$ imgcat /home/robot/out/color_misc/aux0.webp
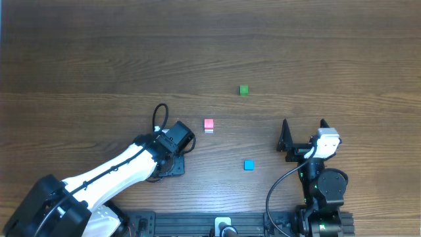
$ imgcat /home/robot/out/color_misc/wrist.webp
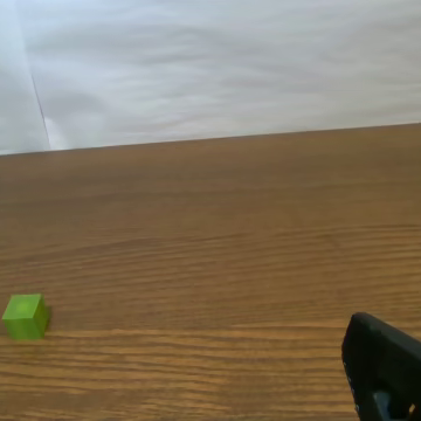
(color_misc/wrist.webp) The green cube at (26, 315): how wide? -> 3.6cm
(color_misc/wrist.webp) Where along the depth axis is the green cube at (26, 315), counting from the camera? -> 30.4cm
